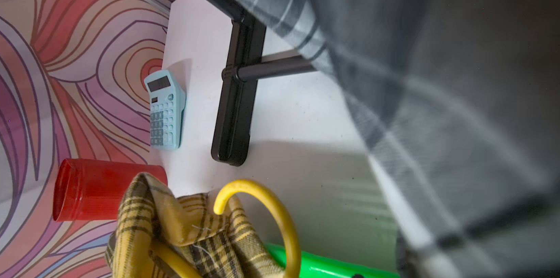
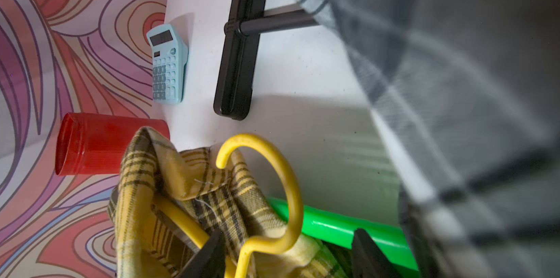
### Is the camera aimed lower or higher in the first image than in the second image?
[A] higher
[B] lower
[A] higher

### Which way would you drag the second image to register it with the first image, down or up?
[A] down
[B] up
[A] down

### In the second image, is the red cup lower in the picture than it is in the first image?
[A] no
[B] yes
[A] no

